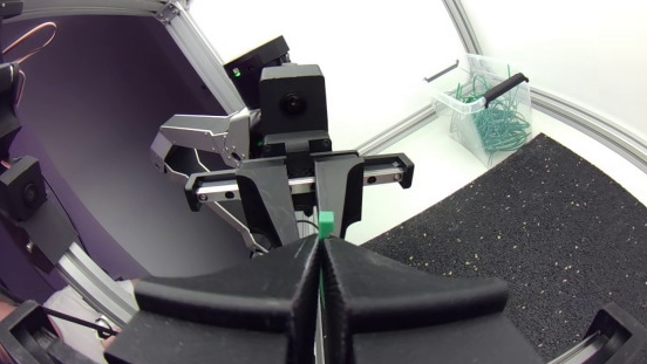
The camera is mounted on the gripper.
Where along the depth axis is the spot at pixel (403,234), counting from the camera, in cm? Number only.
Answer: 50.0
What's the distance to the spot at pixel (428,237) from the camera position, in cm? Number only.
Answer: 45.8
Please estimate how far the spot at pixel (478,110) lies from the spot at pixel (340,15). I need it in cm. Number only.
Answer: 49.5
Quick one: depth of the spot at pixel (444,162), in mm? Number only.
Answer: 603
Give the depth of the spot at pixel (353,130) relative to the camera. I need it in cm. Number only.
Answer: 83.9
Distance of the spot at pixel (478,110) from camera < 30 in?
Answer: Yes.
